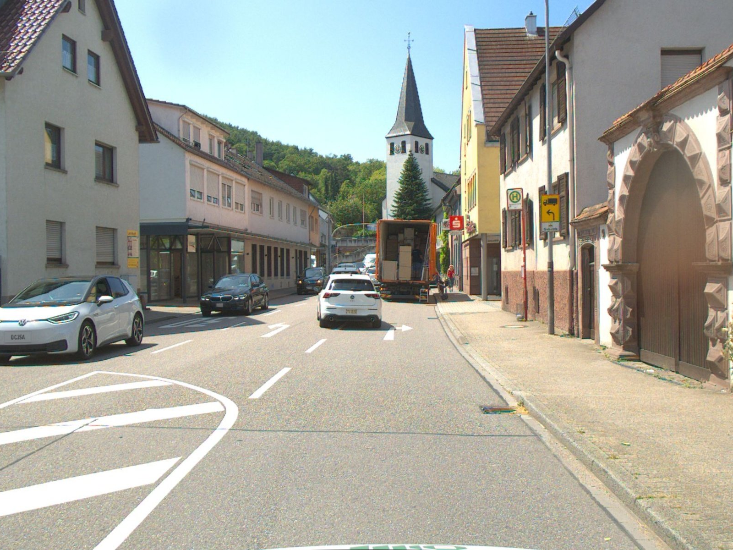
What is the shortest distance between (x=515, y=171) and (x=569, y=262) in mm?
8003

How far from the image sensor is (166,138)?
113 ft

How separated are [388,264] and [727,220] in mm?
27561

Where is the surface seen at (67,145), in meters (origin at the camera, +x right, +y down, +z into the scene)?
(-9.78, -4.05, 24.20)

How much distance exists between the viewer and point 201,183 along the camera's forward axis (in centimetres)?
3679

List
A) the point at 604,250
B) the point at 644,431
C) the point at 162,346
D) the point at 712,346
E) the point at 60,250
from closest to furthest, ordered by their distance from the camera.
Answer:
1. the point at 644,431
2. the point at 712,346
3. the point at 604,250
4. the point at 162,346
5. the point at 60,250

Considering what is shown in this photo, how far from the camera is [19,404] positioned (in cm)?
862

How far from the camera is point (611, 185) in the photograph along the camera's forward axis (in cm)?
1429

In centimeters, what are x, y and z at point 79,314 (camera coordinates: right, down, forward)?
(-532, 69, 1376)

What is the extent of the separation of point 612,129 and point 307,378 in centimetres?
762

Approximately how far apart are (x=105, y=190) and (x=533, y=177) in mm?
15238

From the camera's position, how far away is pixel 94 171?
26.0 m

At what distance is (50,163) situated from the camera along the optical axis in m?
25.3

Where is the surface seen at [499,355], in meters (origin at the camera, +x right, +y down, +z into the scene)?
(2.51, 1.46, 13.98)

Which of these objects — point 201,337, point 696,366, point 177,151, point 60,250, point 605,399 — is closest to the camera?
point 605,399

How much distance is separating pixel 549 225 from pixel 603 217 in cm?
263

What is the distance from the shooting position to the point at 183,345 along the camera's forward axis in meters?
16.1

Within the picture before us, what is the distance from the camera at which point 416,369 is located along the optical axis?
12.1 metres

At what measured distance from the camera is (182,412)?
8060 mm

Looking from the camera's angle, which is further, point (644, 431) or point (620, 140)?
point (620, 140)

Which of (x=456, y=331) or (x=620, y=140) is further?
(x=456, y=331)

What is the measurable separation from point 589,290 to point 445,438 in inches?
412

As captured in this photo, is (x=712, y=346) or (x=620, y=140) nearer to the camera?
(x=712, y=346)
